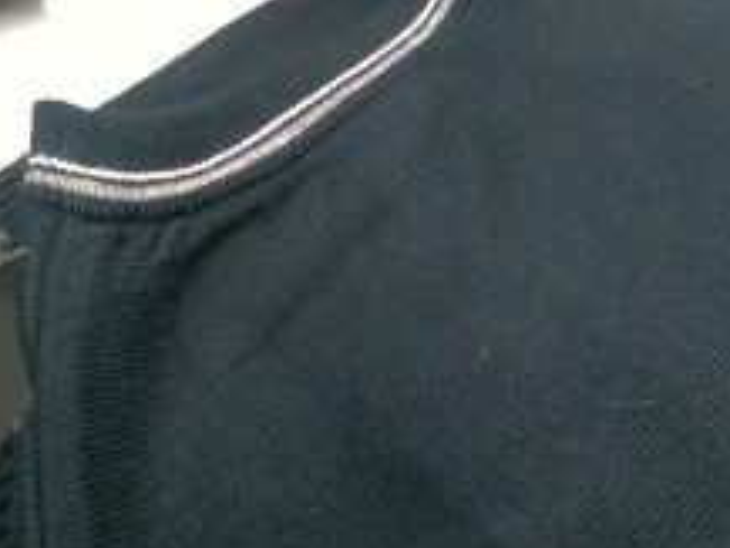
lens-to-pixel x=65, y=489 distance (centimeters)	13.0
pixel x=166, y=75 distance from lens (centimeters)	21.8
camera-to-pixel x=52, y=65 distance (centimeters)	23.0
